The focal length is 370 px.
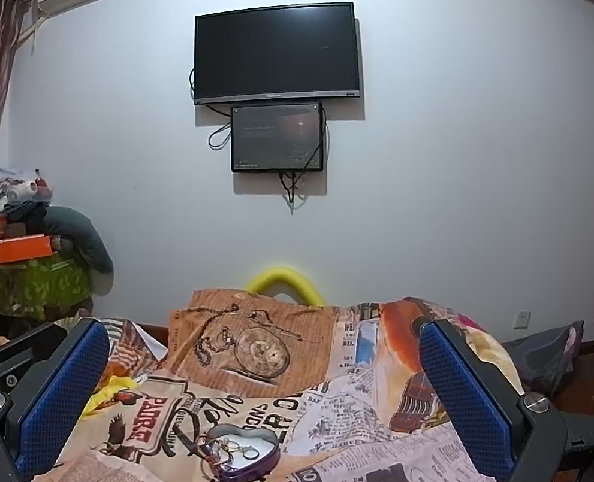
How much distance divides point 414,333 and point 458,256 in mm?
856

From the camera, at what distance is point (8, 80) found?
5.305 ft

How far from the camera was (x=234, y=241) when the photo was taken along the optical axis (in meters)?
1.68

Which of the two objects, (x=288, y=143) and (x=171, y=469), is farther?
(x=288, y=143)

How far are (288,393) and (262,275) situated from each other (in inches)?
38.06

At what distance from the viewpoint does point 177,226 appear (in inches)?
66.87

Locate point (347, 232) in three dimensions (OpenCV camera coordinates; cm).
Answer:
(22.3, -3.6, 161.3)

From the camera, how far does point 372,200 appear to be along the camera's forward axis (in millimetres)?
1574

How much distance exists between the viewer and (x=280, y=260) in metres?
1.67

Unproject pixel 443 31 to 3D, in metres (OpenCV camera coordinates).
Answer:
(0.692, -0.929, 1.391)

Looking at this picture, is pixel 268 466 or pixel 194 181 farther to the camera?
pixel 194 181

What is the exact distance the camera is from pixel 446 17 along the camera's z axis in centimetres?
137.4

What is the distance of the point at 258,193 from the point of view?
162.6 cm

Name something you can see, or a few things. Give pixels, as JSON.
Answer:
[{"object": "fine chain", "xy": [228, 447]}]

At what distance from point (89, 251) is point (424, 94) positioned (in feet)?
5.70

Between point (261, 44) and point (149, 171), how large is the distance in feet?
2.62

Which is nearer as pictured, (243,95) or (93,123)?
(243,95)

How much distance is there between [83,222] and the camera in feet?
5.17
